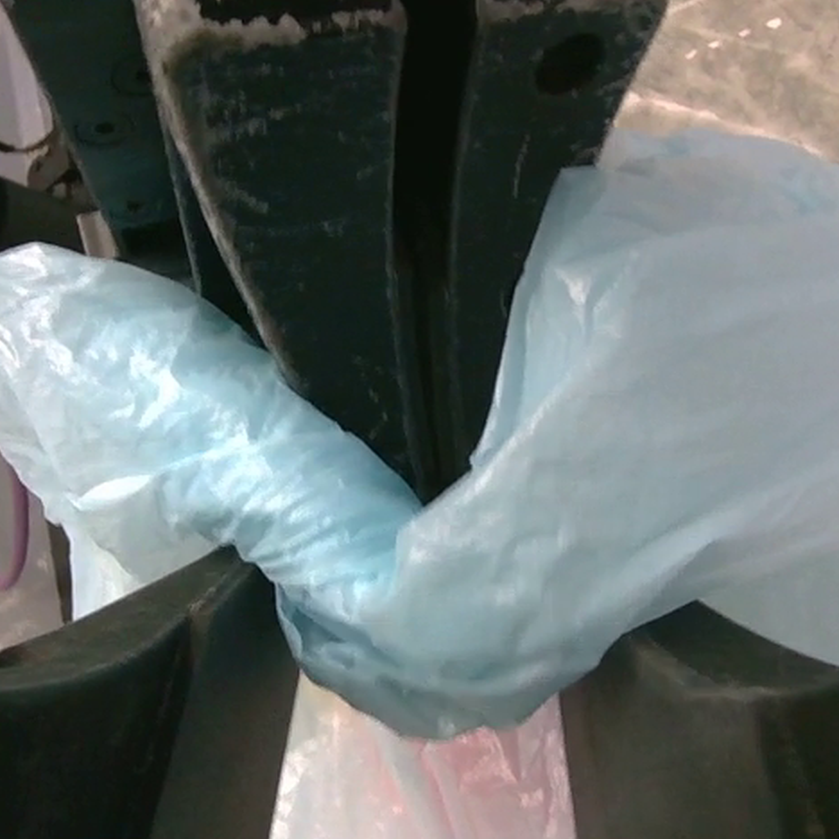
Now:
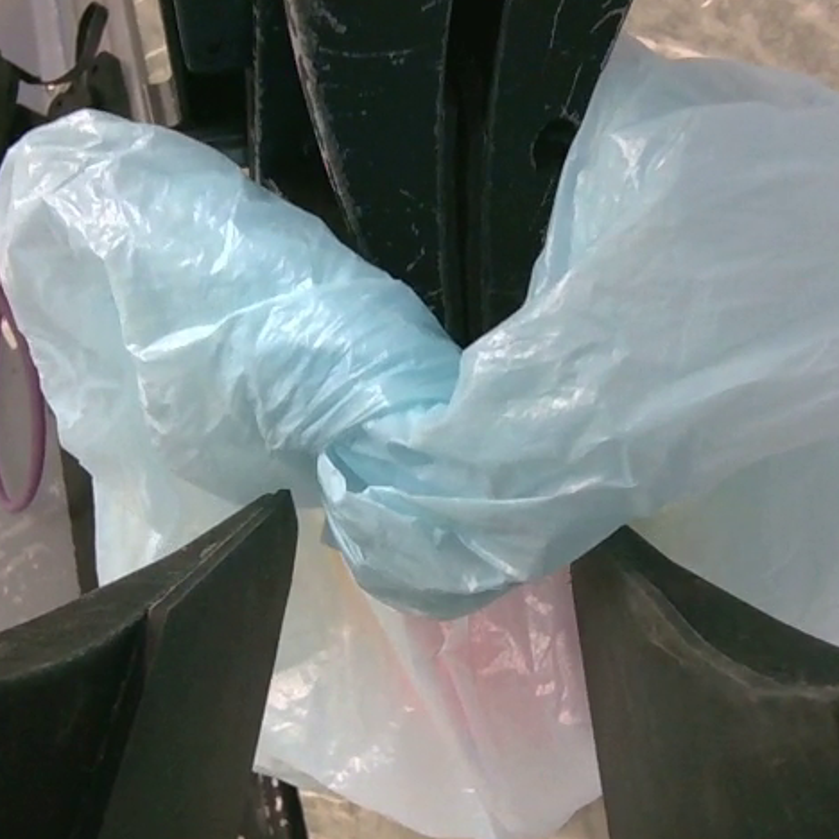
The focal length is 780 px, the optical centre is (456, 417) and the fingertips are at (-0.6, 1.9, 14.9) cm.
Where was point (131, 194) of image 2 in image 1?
[68, 336]
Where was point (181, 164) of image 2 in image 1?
[128, 301]
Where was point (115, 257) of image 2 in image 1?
[46, 405]
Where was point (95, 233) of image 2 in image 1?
[26, 379]
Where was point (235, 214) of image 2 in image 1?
[174, 359]
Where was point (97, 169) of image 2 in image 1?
[34, 306]
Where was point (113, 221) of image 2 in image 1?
[45, 366]
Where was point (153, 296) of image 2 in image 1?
[84, 446]
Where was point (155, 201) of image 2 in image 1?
[91, 345]
